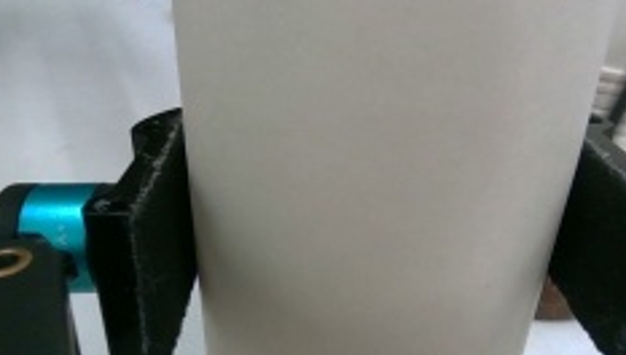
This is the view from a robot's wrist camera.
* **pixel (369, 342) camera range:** 3 in
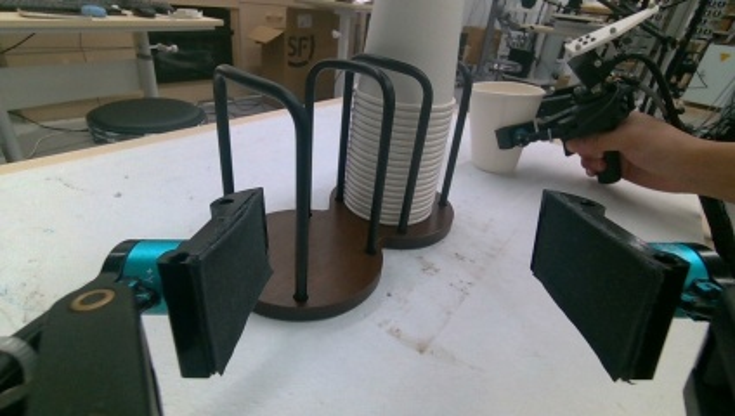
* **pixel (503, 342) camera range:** 8 in
